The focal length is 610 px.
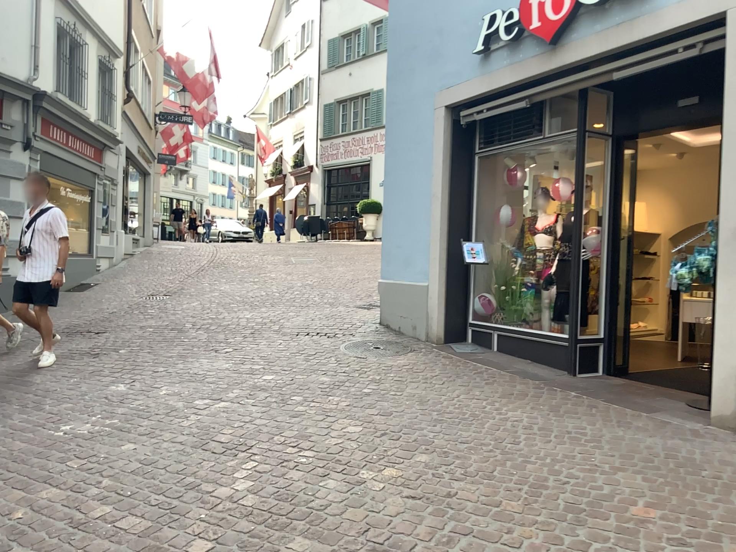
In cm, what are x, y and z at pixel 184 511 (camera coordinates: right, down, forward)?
(-83, 110, 285)

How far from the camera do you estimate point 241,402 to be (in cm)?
455

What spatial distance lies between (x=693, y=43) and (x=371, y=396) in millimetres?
3349

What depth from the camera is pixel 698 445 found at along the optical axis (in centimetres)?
355

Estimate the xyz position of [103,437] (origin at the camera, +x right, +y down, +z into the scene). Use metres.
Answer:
(-1.65, 1.03, 3.91)

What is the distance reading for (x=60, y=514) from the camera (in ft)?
9.36

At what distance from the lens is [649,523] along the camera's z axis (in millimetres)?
2592

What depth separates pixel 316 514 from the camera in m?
2.76

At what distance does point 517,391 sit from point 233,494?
2.64 meters

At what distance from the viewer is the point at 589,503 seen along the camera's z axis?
2799 mm

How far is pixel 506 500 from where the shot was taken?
2850 mm

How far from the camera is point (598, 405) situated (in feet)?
14.6

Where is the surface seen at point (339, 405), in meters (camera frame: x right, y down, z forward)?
(-0.17, 0.94, 4.44)

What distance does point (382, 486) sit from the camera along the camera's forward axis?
304 cm
